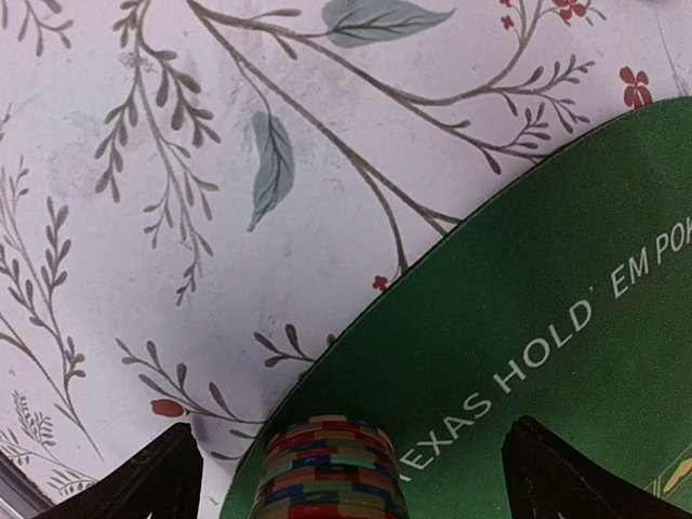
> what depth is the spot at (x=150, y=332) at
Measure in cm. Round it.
It's 9 cm away.
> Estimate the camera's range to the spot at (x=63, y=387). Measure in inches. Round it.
Around 4 in.
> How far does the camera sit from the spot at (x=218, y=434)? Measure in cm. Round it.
I'd estimate 10 cm.
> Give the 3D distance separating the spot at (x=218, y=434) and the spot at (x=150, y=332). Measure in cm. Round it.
Approximately 4 cm.
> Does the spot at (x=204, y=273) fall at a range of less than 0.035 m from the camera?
No
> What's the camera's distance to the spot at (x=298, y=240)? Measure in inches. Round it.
Somewhere near 3 in.
